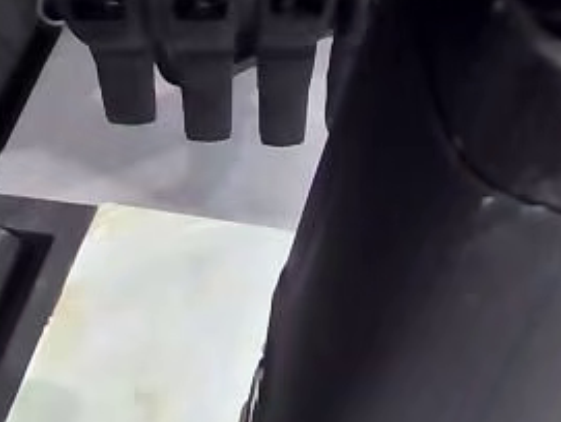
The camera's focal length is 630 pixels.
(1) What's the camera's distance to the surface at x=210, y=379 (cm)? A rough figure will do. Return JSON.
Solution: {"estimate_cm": 22}
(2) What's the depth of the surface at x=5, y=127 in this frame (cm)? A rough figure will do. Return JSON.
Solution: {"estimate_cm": 93}
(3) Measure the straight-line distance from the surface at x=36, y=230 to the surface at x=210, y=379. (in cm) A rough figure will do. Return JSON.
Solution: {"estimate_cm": 11}
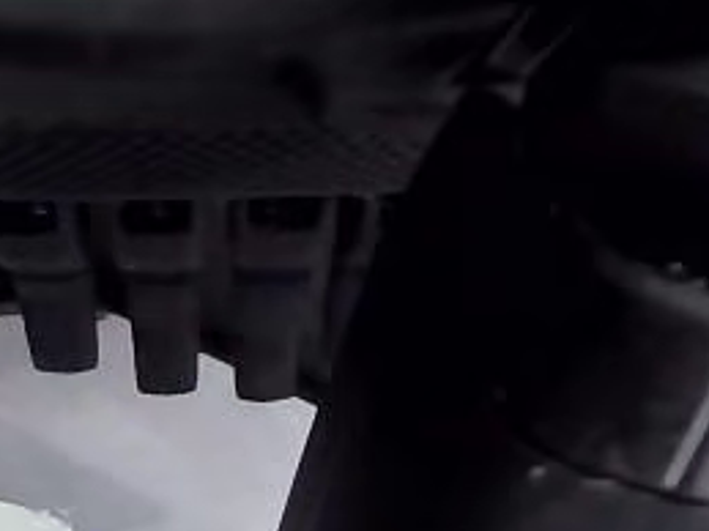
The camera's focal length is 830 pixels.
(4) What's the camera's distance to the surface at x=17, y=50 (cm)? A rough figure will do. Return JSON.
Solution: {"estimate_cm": 5}
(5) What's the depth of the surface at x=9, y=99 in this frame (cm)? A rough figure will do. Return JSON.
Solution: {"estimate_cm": 5}
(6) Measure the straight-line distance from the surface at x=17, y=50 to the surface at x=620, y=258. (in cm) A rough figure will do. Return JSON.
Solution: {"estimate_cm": 4}
